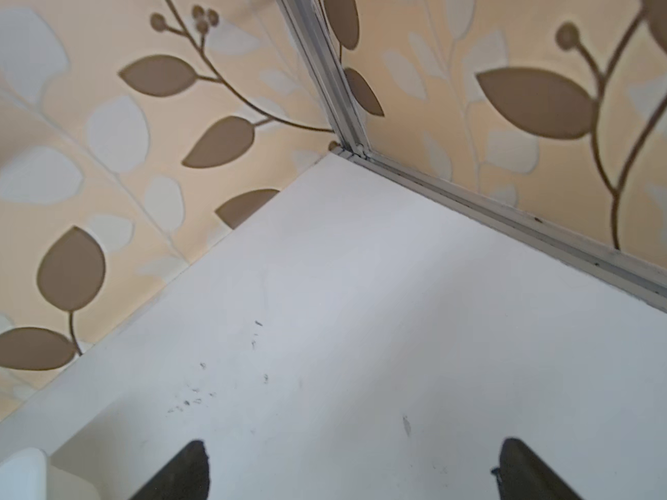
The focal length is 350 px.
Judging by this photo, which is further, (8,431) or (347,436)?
(8,431)

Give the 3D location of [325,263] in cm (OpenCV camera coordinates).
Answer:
(-0.8, 1.5, 39.9)

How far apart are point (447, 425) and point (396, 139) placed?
0.38 metres

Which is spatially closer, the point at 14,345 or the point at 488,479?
the point at 488,479

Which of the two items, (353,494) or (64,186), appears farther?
(64,186)

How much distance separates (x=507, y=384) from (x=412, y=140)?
13.04 inches

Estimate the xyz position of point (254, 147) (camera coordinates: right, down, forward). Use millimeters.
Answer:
(-118, -145, 538)

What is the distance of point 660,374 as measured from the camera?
0.19m

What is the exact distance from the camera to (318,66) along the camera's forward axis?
0.52 metres

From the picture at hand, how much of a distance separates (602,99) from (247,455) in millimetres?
371

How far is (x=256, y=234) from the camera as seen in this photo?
50.9 centimetres

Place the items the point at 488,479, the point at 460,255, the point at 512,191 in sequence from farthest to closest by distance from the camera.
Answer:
the point at 512,191, the point at 460,255, the point at 488,479

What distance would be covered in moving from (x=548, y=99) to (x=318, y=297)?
264 millimetres

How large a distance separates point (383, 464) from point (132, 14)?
0.50 meters

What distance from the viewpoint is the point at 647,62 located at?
0.21 meters

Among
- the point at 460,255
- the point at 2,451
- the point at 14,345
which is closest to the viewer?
the point at 460,255

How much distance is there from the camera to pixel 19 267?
45.2cm

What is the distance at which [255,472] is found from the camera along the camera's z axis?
26.8cm

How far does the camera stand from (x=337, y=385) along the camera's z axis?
0.29m

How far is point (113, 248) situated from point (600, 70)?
0.57m

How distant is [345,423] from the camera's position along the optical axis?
263 mm

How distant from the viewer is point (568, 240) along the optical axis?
325 millimetres

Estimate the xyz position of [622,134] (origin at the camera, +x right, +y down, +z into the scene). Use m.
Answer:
(0.209, -0.077, 0.243)
